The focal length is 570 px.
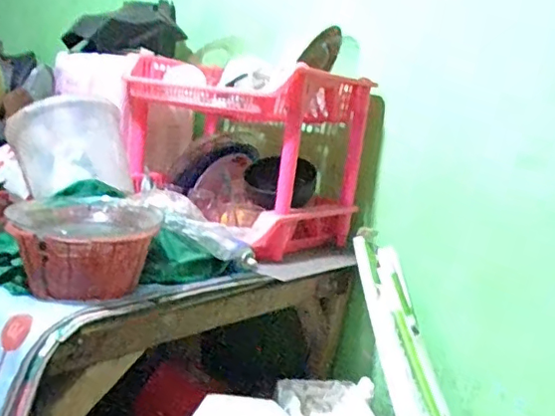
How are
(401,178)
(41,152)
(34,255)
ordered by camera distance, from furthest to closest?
(401,178) → (41,152) → (34,255)

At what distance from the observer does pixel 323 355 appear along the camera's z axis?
1.23m

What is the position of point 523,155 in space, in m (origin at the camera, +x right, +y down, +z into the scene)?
(0.434, -0.092, 0.997)

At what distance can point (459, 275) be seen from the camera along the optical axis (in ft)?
3.53

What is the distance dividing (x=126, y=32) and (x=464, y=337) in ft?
3.23

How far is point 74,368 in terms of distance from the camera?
2.312 ft

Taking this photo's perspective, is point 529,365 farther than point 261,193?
No

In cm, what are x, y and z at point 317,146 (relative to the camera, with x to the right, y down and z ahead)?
(9.1, -13.7, 127.1)

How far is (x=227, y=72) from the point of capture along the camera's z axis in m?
1.17

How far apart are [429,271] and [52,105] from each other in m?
0.77

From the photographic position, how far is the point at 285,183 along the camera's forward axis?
1.00m

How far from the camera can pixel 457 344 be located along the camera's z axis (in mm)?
1106

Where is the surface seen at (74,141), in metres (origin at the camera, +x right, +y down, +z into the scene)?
(-0.373, -0.121, 1.037)

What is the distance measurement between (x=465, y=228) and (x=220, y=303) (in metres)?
0.49

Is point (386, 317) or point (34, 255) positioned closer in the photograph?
point (34, 255)

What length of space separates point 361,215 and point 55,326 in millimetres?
697

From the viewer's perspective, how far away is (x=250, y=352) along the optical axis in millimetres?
1046

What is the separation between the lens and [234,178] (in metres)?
1.17

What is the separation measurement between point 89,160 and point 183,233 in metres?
0.29

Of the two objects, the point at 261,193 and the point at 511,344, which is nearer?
the point at 511,344

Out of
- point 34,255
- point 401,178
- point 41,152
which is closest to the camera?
point 34,255

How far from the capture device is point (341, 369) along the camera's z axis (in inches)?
49.97

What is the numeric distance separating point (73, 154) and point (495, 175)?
775 millimetres
